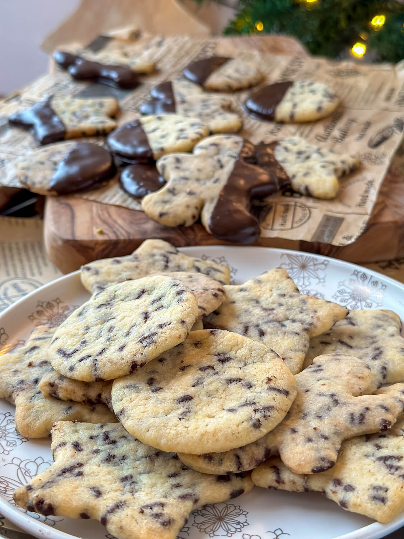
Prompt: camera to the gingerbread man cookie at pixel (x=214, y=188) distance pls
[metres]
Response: Its depth is about 0.378 m.

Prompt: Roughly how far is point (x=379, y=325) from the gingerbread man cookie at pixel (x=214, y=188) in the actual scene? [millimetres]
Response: They're about 109 mm apart.

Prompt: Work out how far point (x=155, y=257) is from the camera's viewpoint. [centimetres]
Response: Point (x=155, y=257) sits about 35.1 cm away.

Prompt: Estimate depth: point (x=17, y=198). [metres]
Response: It's roughly 0.419 m from the lens.

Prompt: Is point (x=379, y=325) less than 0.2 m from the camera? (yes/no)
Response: no

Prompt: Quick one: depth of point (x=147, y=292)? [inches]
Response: That's 12.2 in.

